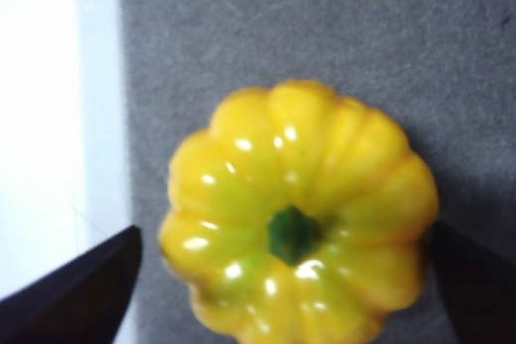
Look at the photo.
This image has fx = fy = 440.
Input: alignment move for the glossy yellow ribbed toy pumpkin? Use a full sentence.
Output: Centering the claw on the glossy yellow ribbed toy pumpkin means moving it 0.2 centimetres to the right and 1.4 centimetres up.
